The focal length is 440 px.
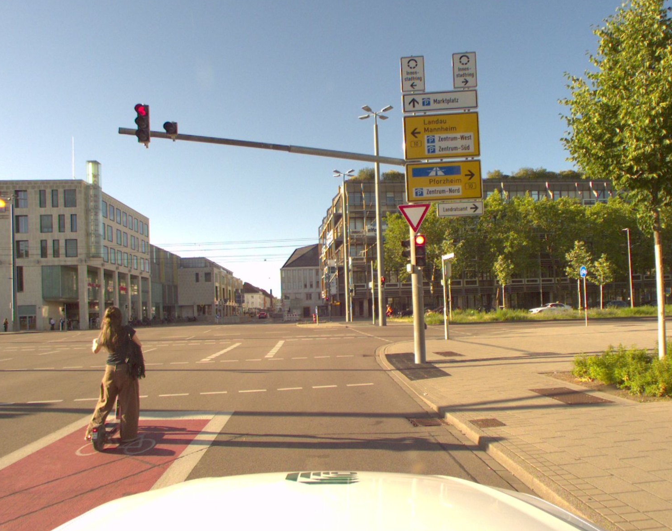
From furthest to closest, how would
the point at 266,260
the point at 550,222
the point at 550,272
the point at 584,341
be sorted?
the point at 550,272 > the point at 550,222 > the point at 266,260 > the point at 584,341

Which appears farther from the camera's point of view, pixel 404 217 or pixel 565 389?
pixel 404 217

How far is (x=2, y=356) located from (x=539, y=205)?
5979 cm

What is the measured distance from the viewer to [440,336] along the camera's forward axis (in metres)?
20.8

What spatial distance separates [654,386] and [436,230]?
170 feet

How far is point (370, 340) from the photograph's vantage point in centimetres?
1884

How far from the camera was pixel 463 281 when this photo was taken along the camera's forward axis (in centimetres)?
6816

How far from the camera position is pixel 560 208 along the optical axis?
59133mm

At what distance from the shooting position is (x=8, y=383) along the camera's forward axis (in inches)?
351

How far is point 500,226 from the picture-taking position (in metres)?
59.4

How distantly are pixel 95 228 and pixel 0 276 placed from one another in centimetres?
1418

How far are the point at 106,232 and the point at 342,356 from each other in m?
66.7

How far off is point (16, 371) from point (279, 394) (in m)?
7.93

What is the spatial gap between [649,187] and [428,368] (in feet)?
17.2

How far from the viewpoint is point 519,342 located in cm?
1524

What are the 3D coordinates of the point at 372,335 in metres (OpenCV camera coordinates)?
(1.82, 3.55, 22.11)

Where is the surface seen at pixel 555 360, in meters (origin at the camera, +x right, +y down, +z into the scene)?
(5.06, 2.20, 10.21)

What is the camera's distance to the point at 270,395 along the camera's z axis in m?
7.40

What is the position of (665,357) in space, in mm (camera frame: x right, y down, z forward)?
(5438, 1528, 7384)

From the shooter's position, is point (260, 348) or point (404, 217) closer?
point (404, 217)

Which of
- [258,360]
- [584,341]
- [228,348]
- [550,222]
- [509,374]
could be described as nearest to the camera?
[509,374]

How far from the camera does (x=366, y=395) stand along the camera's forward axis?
7288 mm

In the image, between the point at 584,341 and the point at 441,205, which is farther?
the point at 584,341
